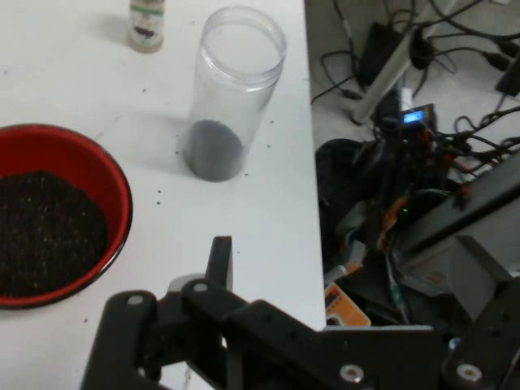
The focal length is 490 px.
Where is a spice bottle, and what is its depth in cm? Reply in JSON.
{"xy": [147, 12], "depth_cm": 48.8}
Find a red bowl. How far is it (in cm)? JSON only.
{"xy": [58, 150], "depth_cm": 43.1}
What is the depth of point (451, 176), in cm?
80.5
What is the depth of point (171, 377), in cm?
42.1
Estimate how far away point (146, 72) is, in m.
0.53
